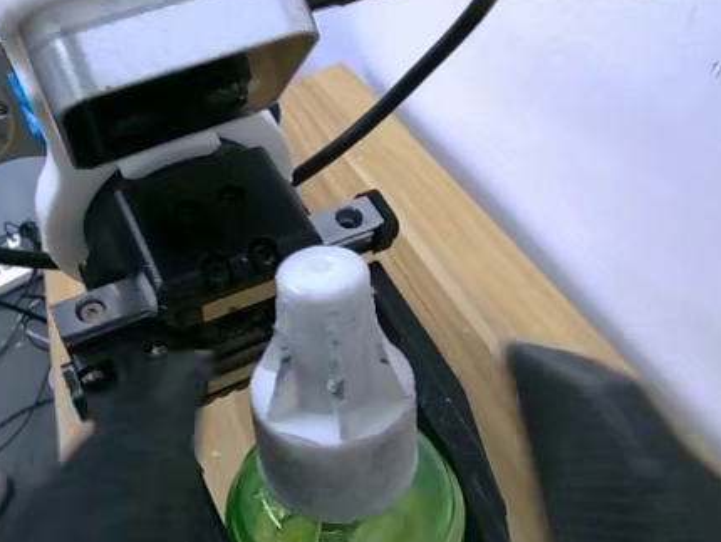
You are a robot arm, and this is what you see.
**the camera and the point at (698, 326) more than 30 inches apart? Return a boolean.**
false

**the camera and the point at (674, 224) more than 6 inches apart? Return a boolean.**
true

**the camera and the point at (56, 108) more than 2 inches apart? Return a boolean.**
true

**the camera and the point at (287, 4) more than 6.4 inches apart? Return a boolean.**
false

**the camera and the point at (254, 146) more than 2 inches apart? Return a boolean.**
true

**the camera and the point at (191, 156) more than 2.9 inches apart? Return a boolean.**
true

